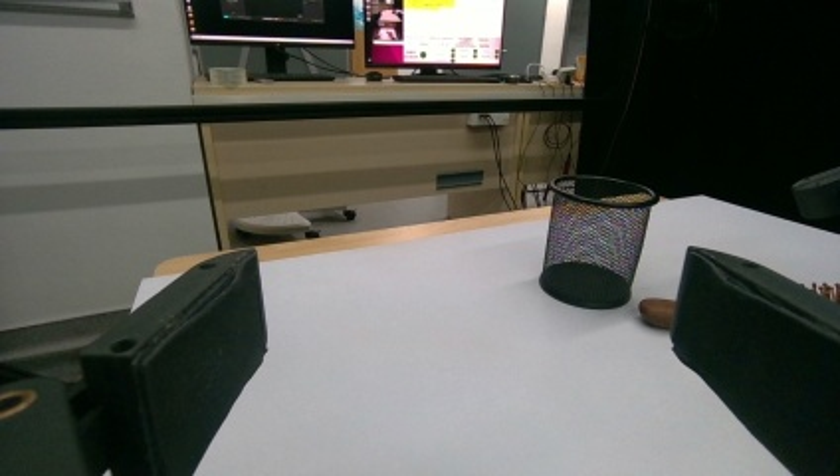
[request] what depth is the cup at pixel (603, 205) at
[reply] 33.6 centimeters
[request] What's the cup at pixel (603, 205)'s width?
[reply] 7.5 centimeters
